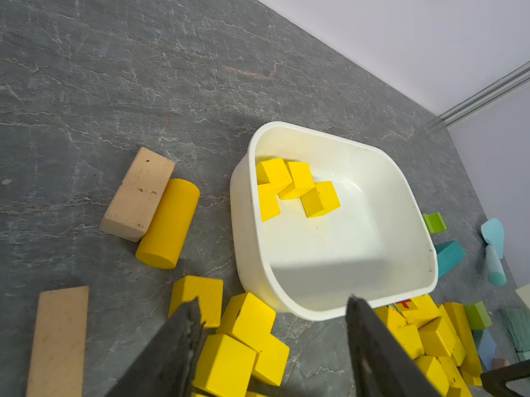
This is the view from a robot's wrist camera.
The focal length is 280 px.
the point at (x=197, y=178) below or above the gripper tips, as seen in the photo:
above
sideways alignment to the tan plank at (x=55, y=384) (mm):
114 left
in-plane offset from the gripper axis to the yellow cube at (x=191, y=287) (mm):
53 left / 74 down
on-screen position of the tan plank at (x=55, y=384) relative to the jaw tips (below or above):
below
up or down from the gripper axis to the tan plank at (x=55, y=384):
down
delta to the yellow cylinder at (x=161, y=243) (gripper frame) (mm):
75 left / 51 down / 89 forward
